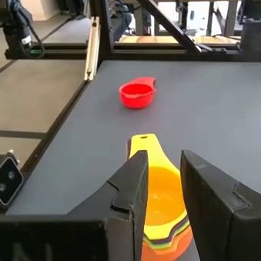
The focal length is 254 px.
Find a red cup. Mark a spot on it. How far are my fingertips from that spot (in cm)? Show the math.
Where the fingertips would meet: pixel (168, 165), depth ~ 10.9 cm
Red cup: pixel (137, 93), depth ~ 47.0 cm
Ahead = object depth - fingertip depth = 47.0 - 10.9 = 36.1 cm
Right of the fingertips ~ -2.2 cm
Down from the fingertips ~ -7.2 cm
Total distance = sqrt(ahead**2 + right**2 + down**2) = sqrt(36.1**2 + (-2.2)**2 + (-7.2)**2) = 36.9 cm
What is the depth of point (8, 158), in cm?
29.2
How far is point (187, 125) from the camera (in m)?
0.408
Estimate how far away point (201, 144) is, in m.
0.369
